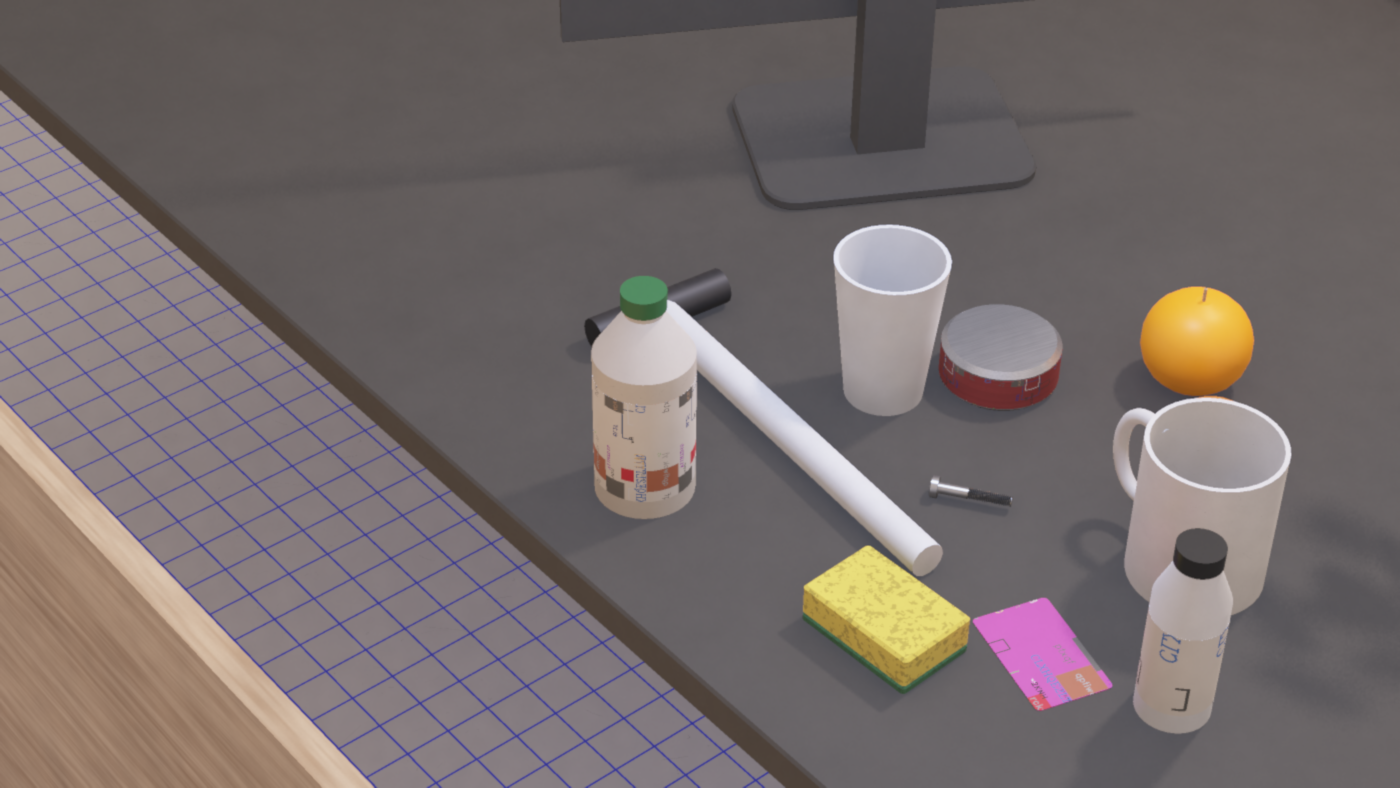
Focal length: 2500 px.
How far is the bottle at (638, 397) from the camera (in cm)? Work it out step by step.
Physical span ≈ 6.6 cm
Edges: (592, 397), (695, 397)
Apparent span = 695 − 592 = 103 px
Distance from the camera = focal length × physical span / apparent span = 2500 × 6.6 / 103 = 160.2 cm
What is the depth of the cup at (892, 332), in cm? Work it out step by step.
Physical span ≈ 13.2 cm
Edges: (892, 225), (892, 415)
Apparent span = 415 − 225 = 190 px
Distance from the camera = focal length × physical span / apparent span = 2500 × 13.2 / 190 = 173.7 cm
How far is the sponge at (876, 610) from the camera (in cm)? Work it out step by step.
Physical span ≈ 9.6 cm
Edges: (825, 572), (947, 664)
Apparent span = √((947 − 825)² + (664 − 572)²) = 153 px
Distance from the camera = focal length × physical span / apparent span = 2500 × 9.6 / 153 = 156.9 cm
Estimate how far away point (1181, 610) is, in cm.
145.2
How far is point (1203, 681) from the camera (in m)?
1.485
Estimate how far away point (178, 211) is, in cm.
192.2
